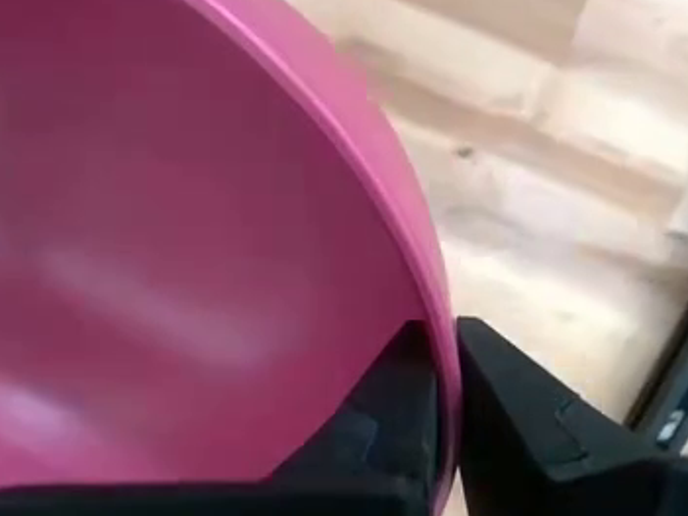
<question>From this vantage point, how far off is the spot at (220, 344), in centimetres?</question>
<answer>15.3 cm</answer>
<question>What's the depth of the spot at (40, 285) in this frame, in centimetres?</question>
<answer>15.9 cm</answer>
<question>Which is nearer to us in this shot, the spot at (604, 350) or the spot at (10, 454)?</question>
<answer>The spot at (10, 454)</answer>
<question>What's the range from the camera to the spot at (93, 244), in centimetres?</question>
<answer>15.4 cm</answer>
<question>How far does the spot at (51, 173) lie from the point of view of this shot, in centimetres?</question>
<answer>14.7 cm</answer>
